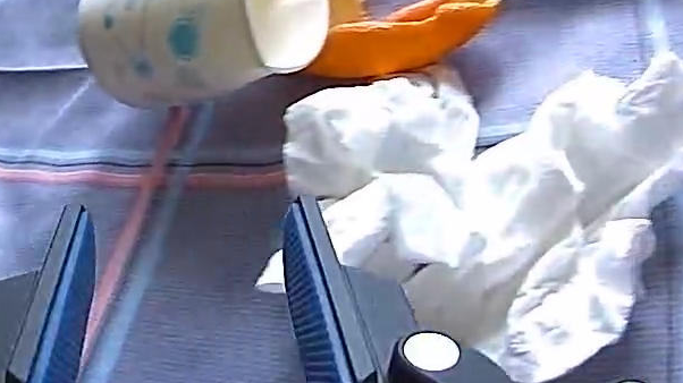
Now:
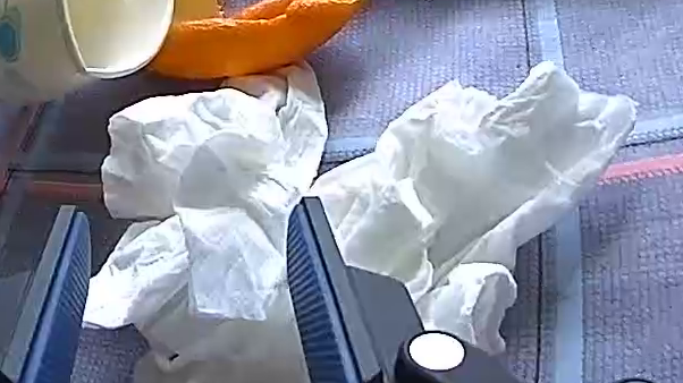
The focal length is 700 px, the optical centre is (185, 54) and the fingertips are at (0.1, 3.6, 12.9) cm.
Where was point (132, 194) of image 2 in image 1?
[314, 175]
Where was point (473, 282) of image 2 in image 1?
[625, 234]
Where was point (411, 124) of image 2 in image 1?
[559, 107]
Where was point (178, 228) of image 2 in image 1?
[372, 198]
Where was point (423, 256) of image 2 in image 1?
[574, 218]
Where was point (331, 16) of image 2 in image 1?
[473, 18]
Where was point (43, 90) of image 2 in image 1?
[213, 87]
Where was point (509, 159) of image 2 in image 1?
[641, 134]
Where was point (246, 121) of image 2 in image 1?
[418, 106]
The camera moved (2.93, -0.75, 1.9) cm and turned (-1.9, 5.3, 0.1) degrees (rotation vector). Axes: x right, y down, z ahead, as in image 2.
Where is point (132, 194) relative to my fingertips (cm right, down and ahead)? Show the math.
Same point in image 1: (314, 175)
Lens distortion: small
With the camera's turn undone = (314, 175) rotated by (1.9, -5.3, -0.1) degrees = (248, 150)
Shift in x = 248 - 132 = 116 px
Pixels from centre = 248 - 185 = 63 px
Depth = (focal length · move right - pixels from centre · move ahead) / shift = (700 · 2.93 - 63 · 1.9) / 116 = (2051 - 119.7) / 116 = 1931.3 / 116 = 16.6 cm
Right of the camera = (x - centre x) · depth / focal length = (132 - 185) · 16.6 / 700 = -1.3 cm
Down from the camera = (y - centre y) · depth / focal length = (194 - 54) · 16.6 / 700 = 3.3 cm
Offset = (right, down, depth) - fingertips = (-1.3, 3.3, 16.6) - (0.1, 3.6, 12.9) = (-1.4, -0.3, 3.7) cm
Between the fingers? no
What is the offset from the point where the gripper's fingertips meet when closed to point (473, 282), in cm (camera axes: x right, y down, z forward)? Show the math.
Same point in image 1: (625, 234)
Lens distortion: too large to triangulate
Depth by eye ≈ 11.4 cm
Right of the camera ≈ 5.2 cm
Down from the camera ≈ 4.1 cm
Offset = (right, down, depth) - fingertips = (5.2, 4.1, 11.4) - (0.1, 3.6, 12.9) = (5.1, 0.5, -1.5) cm
Between the fingers? no
